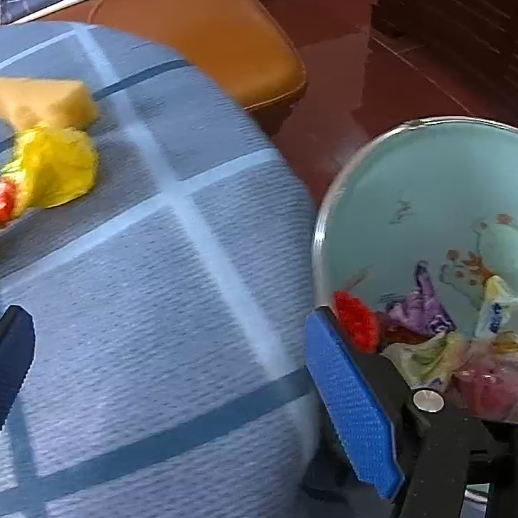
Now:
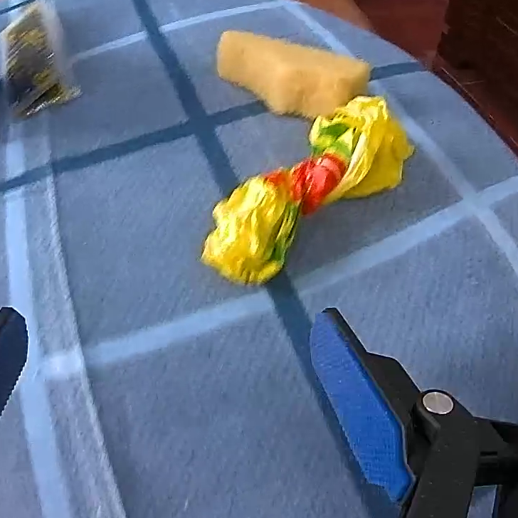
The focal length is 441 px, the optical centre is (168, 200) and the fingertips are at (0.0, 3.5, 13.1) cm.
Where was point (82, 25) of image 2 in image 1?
out of view
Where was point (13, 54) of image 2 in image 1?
out of view
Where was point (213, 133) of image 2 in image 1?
out of view
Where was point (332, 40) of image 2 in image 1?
[101, 59]
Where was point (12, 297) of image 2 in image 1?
out of view
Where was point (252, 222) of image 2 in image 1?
out of view
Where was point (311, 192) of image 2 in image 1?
out of view
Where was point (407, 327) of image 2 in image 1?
[76, 316]
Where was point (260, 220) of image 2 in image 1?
out of view
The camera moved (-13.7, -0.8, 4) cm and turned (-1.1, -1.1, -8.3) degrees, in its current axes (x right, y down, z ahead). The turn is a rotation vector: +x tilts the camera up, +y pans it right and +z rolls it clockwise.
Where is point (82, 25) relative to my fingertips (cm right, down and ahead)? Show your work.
Match in image 1: out of view, so can't triangulate
Estimated depth ≈ 31.4 cm
Right of the camera ≈ -6.5 cm
Down from the camera ≈ -13.3 cm
Offset = (right, down, depth) - fingertips = (-6.5, -13.3, 31.4) - (0.0, 3.5, 13.1) = (-6.5, -16.8, 18.3) cm
Would closing now pinch that exact spot? no
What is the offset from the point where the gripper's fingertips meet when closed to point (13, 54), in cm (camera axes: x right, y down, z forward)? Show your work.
Match in image 1: out of view, so can't triangulate
Estimated depth ≈ 29.0 cm
Right of the camera ≈ -11.1 cm
Down from the camera ≈ -10.5 cm
Offset = (right, down, depth) - fingertips = (-11.1, -10.5, 29.0) - (0.0, 3.5, 13.1) = (-11.1, -14.0, 15.9) cm
Would closing now pinch that exact spot? no
